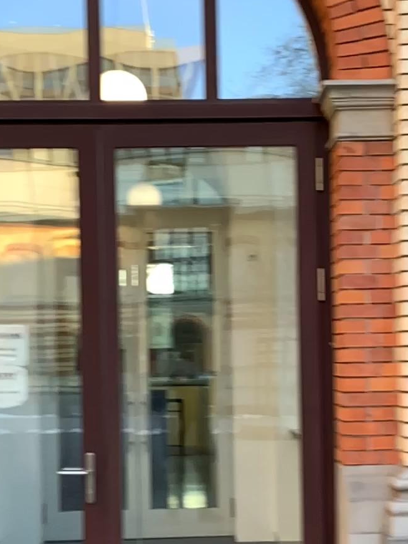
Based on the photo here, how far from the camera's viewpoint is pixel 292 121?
5.02m

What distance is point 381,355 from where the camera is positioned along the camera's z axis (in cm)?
463

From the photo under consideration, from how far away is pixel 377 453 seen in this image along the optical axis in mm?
4617

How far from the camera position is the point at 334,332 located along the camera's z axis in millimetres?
4830

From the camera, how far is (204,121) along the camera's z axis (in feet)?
16.4

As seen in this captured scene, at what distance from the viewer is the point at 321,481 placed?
4.88 meters

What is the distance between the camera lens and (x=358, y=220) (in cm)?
475
